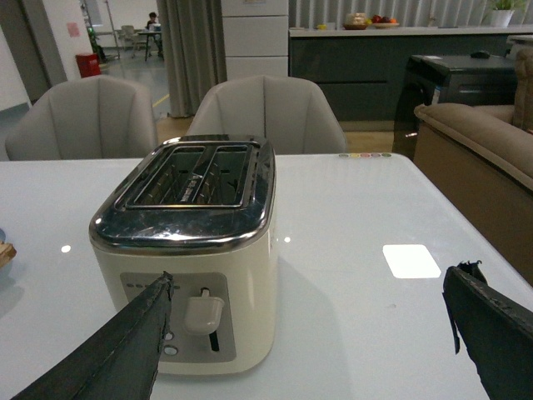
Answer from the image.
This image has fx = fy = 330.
Which way to the cream toaster from the tool tip, left or right?
a) left b) right
a
From the fingertips, how far forward (along the gripper axis) is the cream toaster?
a) 11.7 cm b) 6.3 cm c) 1.8 cm d) 3.4 cm
a
